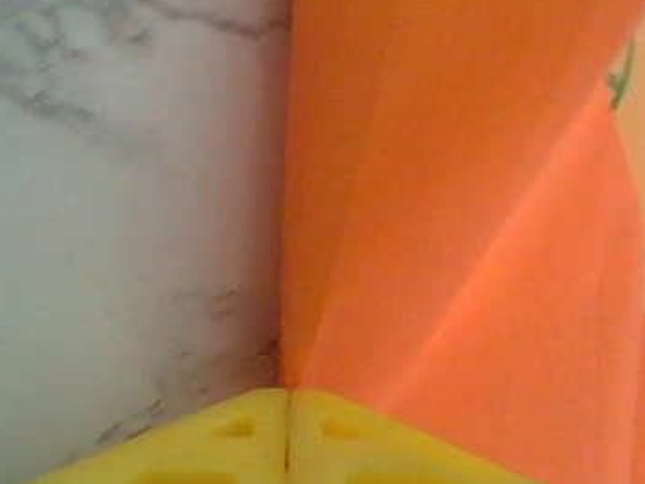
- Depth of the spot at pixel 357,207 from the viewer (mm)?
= 100
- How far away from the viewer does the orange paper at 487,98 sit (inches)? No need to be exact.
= 4
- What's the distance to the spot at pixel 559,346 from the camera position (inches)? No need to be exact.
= 8
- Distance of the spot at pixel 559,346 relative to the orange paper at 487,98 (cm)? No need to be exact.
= 11
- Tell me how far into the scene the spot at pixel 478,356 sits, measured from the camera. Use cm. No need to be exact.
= 16
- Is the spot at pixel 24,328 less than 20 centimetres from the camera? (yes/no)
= Yes
